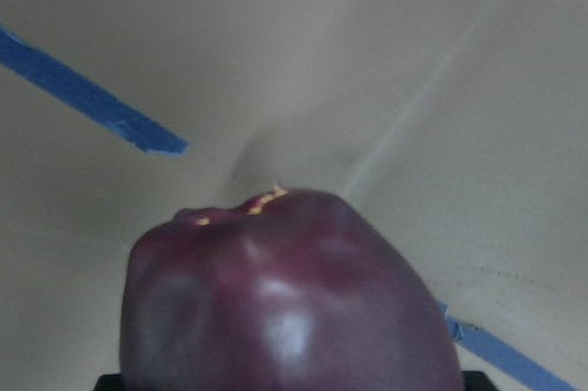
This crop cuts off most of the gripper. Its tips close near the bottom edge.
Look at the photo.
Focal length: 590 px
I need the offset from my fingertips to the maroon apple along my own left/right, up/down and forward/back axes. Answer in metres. 0.001m left, 0.019m up, 0.016m back
